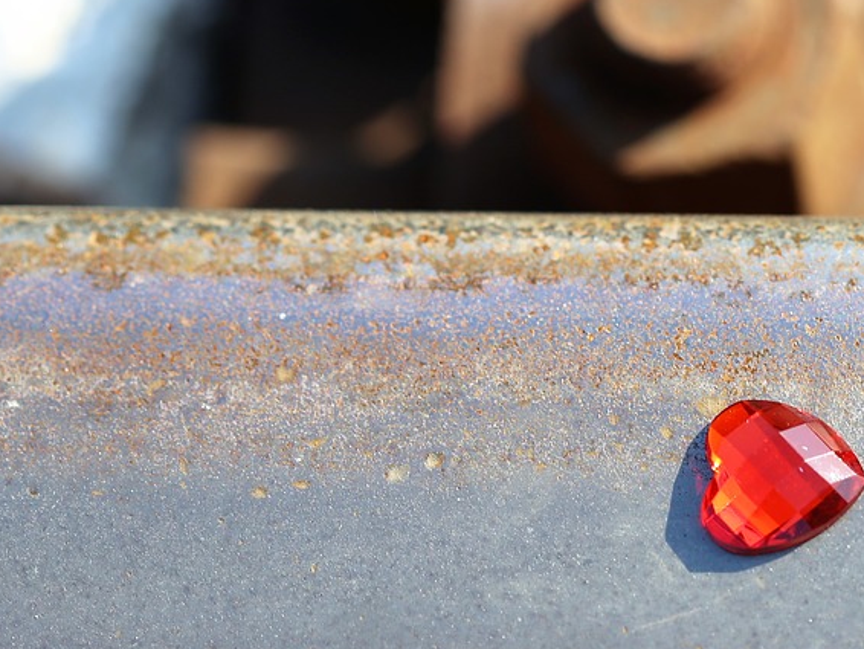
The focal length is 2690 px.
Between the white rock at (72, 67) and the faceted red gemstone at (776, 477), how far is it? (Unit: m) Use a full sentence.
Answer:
The faceted red gemstone at (776, 477) and the white rock at (72, 67) are 0.232 meters apart.
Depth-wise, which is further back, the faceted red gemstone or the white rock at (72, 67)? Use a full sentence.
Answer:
Measured from the camera, the farther of the faceted red gemstone and the white rock at (72, 67) is the white rock.
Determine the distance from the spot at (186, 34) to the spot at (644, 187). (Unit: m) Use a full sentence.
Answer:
The 3D distance between the spot at (186, 34) and the spot at (644, 187) comes to 0.143 meters.
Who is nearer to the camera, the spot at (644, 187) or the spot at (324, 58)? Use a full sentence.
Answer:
Measured from the camera, the closer of the spot at (644, 187) and the spot at (324, 58) is the spot at (644, 187).
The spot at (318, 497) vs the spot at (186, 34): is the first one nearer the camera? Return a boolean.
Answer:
true
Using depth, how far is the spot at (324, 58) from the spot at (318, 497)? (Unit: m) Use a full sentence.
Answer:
The spot at (324, 58) and the spot at (318, 497) are 0.210 meters apart.
